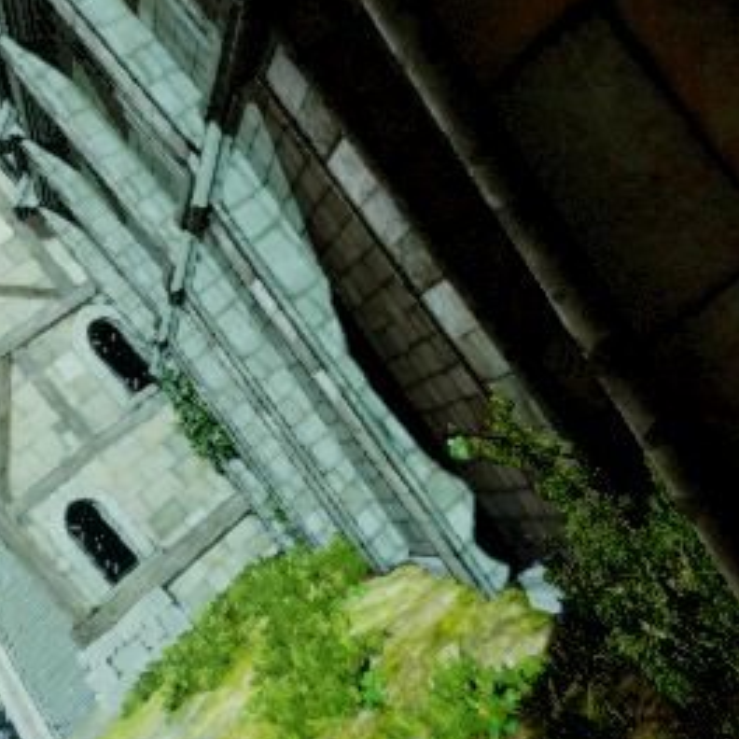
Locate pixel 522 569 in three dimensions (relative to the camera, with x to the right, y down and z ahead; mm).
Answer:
(1569, 1928, 9158)

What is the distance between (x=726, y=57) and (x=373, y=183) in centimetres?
435

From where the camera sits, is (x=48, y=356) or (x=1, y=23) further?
(x=48, y=356)

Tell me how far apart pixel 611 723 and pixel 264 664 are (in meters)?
6.82

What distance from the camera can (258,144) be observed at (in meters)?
8.63

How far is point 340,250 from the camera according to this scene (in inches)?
335

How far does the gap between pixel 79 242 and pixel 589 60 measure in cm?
1934

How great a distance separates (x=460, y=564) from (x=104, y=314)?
13261 millimetres

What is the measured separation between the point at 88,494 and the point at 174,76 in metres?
12.5

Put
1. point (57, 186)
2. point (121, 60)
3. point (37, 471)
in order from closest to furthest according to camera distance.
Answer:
point (121, 60)
point (57, 186)
point (37, 471)

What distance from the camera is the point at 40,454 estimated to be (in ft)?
64.7

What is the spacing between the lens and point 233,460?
19.8 m

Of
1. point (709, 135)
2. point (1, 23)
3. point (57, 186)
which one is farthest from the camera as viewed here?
point (57, 186)

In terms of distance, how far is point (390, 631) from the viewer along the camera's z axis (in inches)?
394

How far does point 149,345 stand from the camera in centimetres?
1962

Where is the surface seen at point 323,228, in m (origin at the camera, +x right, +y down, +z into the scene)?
(-0.40, -1.38, 8.49)

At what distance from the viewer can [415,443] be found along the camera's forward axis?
363 inches

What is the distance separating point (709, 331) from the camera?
172cm

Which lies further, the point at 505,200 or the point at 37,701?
the point at 37,701

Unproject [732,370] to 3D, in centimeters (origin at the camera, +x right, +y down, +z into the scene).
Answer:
(73, 0, 173)

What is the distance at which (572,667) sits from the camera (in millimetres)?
7070

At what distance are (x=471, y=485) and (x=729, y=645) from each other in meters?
3.96

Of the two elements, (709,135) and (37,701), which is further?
(37,701)
